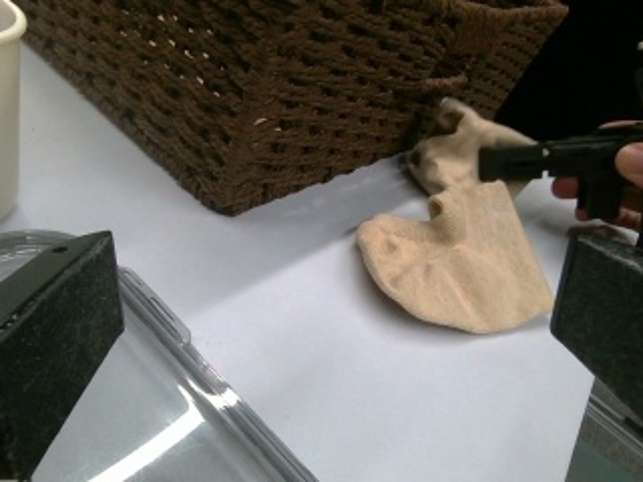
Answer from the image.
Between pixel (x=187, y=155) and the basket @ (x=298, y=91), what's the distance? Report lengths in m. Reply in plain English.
Between pixel (x=187, y=155) and the basket @ (x=298, y=91), the distance is 0.063 meters.
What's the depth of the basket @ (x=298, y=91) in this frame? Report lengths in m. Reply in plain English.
The basket @ (x=298, y=91) is at a depth of 0.196 meters.
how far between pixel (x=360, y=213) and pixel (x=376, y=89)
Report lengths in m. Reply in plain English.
Going straight from pixel (x=360, y=213) to pixel (x=376, y=89) covers 0.073 meters.
